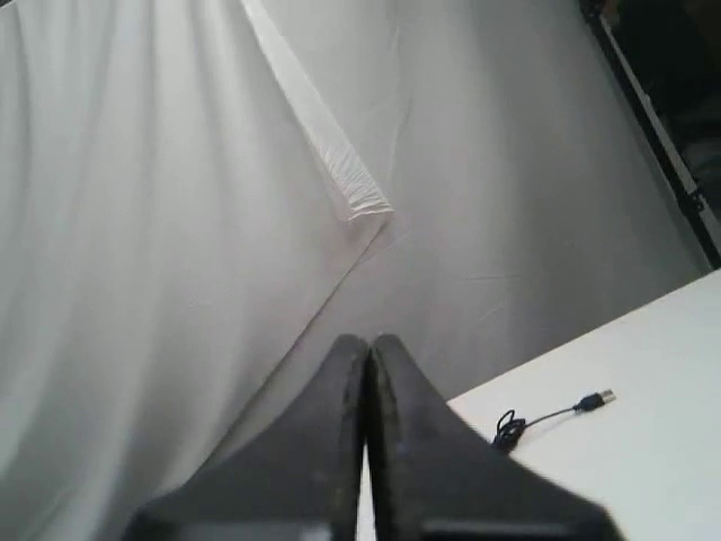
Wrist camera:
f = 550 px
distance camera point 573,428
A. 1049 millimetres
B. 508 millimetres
B

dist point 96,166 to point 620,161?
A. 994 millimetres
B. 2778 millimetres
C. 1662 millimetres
A

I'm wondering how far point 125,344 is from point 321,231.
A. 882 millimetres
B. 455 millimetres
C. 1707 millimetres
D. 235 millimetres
B

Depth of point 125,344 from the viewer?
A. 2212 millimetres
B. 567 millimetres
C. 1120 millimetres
C

